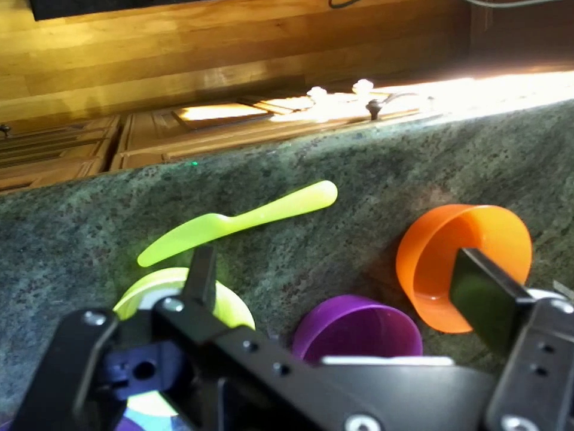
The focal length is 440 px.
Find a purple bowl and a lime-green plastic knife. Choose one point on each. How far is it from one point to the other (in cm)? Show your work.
Purple bowl: at (351, 327), depth ≈ 42.2 cm
Lime-green plastic knife: at (211, 226), depth ≈ 35.6 cm
Gap across the image ≈ 16.2 cm
Depth gap = 42.2 - 35.6 = 6.6 cm
Total distance = sqrt(gap across the image^2 + depth gap^2) = sqrt(16.2^2 + 6.6^2) = 17.5 cm
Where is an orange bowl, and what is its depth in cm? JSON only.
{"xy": [500, 243], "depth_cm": 40.4}
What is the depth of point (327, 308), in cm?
38.4
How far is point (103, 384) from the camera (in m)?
0.09
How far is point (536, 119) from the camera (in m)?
0.41
